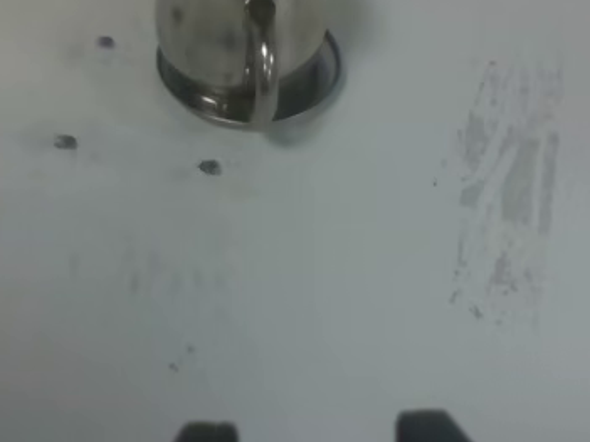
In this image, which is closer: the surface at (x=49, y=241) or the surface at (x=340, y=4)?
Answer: surface at (x=49, y=241)
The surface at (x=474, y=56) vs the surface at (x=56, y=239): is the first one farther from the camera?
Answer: yes
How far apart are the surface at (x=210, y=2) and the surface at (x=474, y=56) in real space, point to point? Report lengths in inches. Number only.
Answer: 6.5
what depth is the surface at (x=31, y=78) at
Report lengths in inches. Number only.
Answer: 20.0
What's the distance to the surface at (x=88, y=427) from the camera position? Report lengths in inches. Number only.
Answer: 15.6
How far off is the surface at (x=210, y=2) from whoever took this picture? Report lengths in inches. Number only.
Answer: 17.6
